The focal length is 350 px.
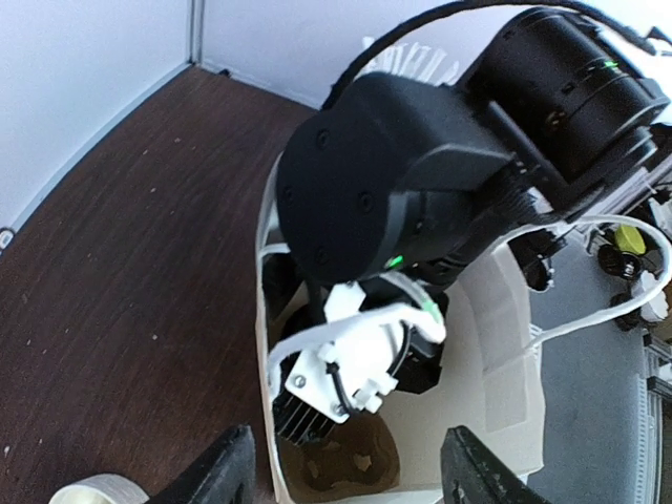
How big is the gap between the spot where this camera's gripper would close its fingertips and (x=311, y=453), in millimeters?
274

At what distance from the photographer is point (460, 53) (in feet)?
1.75

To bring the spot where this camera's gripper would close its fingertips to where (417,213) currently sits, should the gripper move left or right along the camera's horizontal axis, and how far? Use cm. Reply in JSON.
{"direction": "right", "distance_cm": 2.0}

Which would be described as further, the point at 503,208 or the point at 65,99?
the point at 65,99

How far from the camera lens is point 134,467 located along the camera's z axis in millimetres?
293

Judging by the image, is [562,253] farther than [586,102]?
Yes

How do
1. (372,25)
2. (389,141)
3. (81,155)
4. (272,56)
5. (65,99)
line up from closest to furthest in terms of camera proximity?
(389,141) → (65,99) → (81,155) → (372,25) → (272,56)

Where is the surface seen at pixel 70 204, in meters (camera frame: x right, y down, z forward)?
(-0.409, -0.087, 0.413)

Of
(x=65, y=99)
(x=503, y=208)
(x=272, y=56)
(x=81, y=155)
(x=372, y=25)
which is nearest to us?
(x=503, y=208)

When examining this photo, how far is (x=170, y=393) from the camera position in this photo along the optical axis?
13.71 inches

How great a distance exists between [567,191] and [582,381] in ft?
1.89

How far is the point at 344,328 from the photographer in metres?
0.17

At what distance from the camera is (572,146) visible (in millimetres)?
111

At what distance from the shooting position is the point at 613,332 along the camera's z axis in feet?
1.98

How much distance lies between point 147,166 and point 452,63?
19.18 inches

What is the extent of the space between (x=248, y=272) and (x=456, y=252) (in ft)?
1.10

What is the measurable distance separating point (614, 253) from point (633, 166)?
0.80m

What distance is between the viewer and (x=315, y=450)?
0.33 metres

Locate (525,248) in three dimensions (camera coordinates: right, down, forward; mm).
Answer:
(303, -24, 542)

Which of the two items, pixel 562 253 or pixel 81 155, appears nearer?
pixel 81 155

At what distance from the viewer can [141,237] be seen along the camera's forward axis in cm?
42.6

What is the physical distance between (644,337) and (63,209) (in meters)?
1.19

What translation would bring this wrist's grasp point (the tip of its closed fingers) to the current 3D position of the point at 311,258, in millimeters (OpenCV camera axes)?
(-13, -54, 29)

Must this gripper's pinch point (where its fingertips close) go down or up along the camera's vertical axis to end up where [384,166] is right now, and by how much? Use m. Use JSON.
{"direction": "up", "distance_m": 0.079}

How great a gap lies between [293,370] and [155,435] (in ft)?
0.90

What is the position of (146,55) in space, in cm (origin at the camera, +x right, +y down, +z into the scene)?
(-38.1, -39.7, 52.3)

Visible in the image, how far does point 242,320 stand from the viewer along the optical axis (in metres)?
0.42
